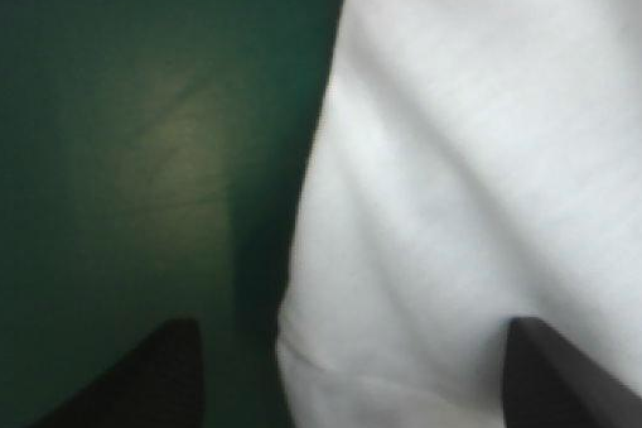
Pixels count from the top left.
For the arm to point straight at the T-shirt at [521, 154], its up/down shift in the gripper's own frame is 4.0 cm up.
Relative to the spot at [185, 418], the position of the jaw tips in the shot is higher.
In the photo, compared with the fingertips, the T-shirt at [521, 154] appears higher.
